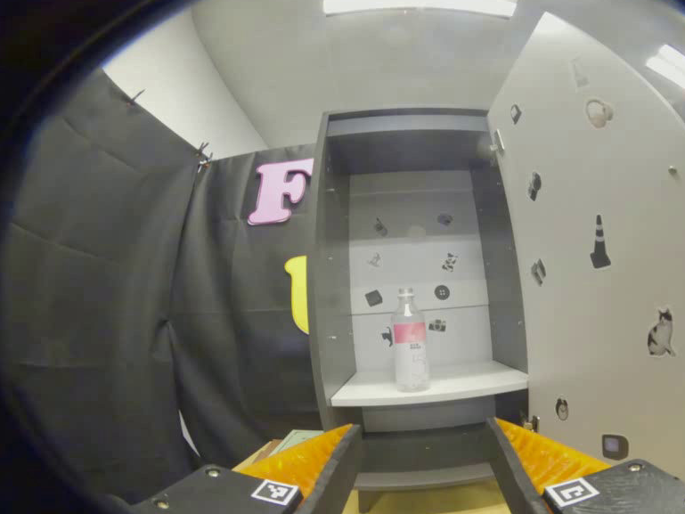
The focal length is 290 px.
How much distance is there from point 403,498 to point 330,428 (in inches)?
13.50

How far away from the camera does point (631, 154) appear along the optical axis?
140mm

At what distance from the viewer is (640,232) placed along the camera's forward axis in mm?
145

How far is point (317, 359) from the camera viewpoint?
0.438 metres

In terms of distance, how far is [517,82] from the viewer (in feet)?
1.121

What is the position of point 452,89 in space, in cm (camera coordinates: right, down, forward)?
(79.7, -169.3, 195.2)

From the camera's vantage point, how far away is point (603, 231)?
0.200 m

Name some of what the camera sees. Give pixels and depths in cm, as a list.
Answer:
- grey cabinet (328,271): 56.6 cm
- white shelf (435,385): 46.9 cm

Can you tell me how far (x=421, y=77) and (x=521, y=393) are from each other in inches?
98.63

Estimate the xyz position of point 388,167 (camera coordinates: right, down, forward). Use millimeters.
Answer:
(126, -313, 825)

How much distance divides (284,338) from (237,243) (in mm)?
467

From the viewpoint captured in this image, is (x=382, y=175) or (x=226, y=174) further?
(x=226, y=174)

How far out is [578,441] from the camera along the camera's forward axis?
7.54 inches

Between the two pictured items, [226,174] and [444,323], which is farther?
[226,174]

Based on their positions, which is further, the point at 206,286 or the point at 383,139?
the point at 206,286

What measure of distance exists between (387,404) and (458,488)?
38.5cm

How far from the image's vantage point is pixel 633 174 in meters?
0.144

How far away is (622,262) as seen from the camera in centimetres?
17.2
